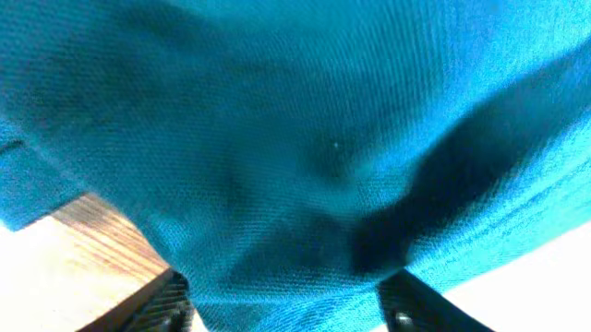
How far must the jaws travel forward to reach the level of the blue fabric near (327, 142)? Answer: 0.007 metres.
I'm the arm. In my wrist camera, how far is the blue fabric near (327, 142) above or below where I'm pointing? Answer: 0.042 metres up.
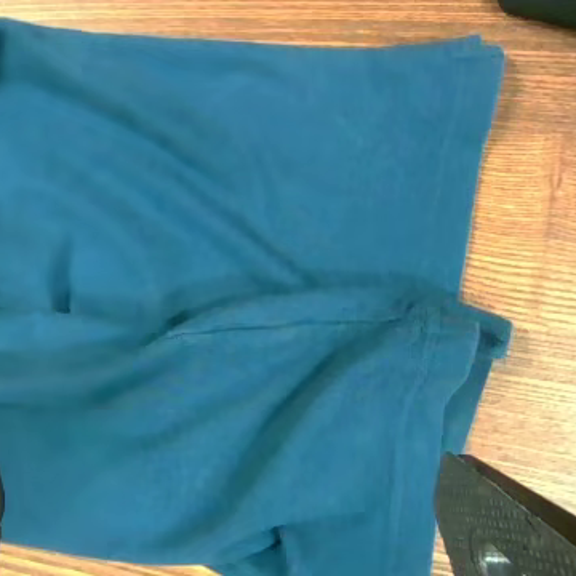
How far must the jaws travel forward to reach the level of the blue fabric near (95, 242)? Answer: 0.217 metres.
